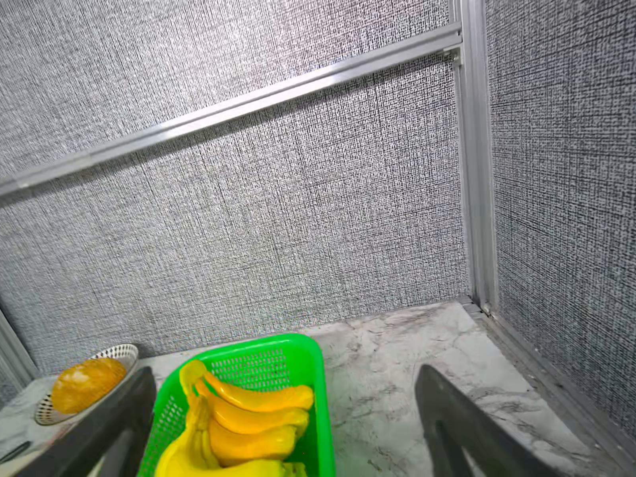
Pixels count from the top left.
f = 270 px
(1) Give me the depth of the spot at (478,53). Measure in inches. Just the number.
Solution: 17.4
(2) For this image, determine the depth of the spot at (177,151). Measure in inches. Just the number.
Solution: 20.0
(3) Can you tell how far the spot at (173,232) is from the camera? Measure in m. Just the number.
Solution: 0.556
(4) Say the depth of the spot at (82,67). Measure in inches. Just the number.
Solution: 17.7
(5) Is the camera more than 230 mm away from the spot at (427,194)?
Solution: Yes
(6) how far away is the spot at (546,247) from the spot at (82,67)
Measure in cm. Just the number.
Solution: 85.5
